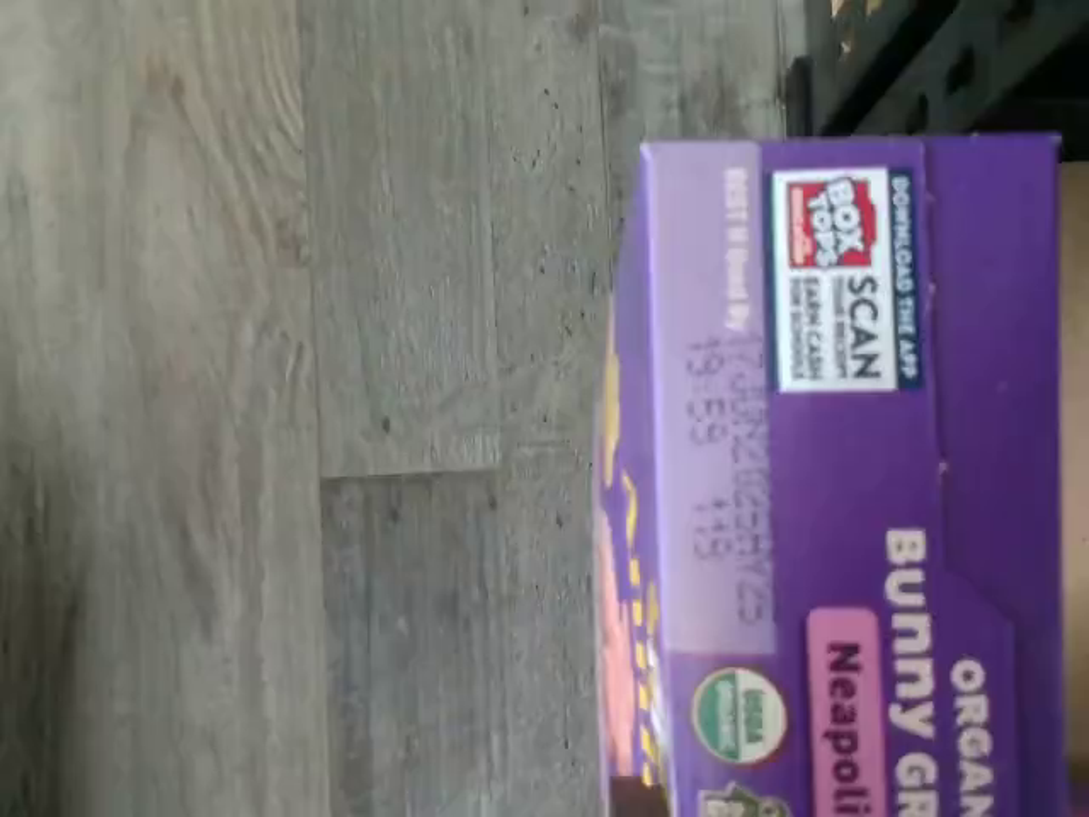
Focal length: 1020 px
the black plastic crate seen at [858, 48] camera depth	38 cm
